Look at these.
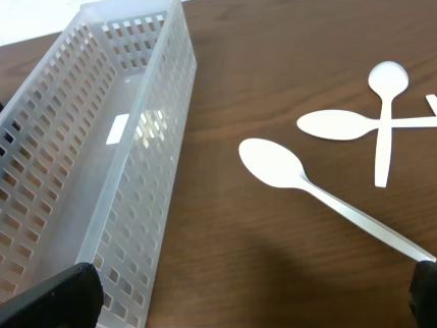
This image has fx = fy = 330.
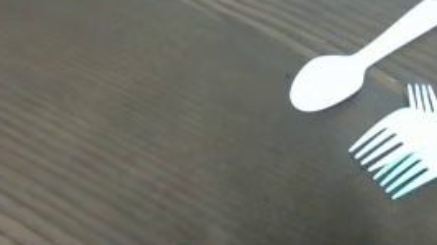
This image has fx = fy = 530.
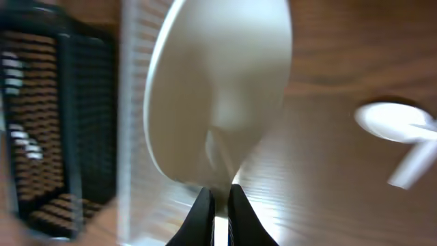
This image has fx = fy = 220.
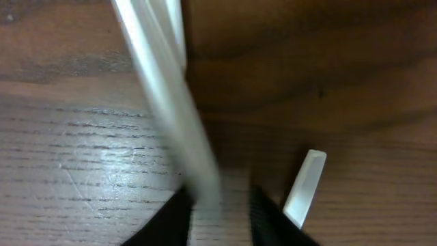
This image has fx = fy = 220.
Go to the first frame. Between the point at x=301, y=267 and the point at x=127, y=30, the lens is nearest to the point at x=301, y=267.
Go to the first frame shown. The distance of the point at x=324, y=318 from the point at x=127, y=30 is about 353 mm.
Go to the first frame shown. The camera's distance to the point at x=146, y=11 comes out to 366 mm.
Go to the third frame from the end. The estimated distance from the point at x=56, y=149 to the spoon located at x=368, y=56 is 184 mm.
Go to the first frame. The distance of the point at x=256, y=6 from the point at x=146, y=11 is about 194 mm.
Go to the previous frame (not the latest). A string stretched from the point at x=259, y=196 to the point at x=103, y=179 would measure 226 mm.
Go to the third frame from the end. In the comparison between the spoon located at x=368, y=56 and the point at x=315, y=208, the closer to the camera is the point at x=315, y=208.
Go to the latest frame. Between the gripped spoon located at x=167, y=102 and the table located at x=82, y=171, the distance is 47 mm.
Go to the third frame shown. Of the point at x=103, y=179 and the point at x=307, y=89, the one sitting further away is the point at x=103, y=179.
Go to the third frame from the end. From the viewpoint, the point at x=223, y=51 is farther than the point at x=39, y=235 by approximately 79 mm.
